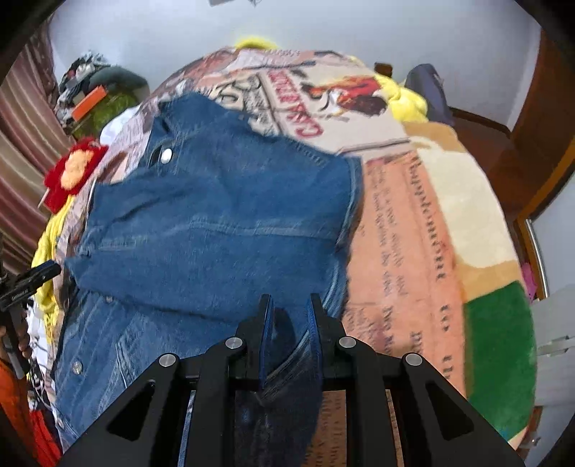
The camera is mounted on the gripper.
Quick check: how far is the spot at pixel column 412, row 359 from the jacket @ column 223, row 223, in centimetres? Tell me briefly.
Looks like 17.9 cm.
Is the jacket @ column 223, row 223 less than 50 cm away from where the picture was taken?
yes
Check if the spot at pixel column 148, row 352 is closer to camera than the spot at pixel column 454, row 252.
yes
How far is the spot at pixel column 371, row 352 from where the picture was taken, in centimetres? Tell me briefly.
Estimated at 6.8 cm.
What is the depth value of the spot at pixel column 143, row 211, in centimetres? Tell me briefly.
Close to 24.7 cm.
